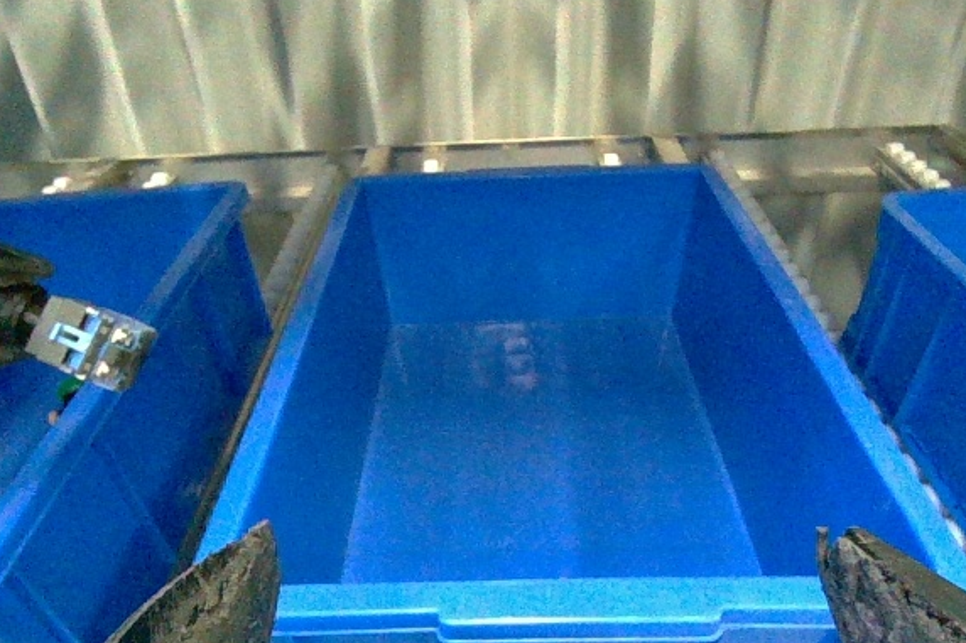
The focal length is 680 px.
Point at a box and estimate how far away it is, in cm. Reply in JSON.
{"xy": [583, 626], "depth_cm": 29.6}
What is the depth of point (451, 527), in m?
0.549
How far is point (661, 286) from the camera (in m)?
0.744
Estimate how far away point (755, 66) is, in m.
0.970
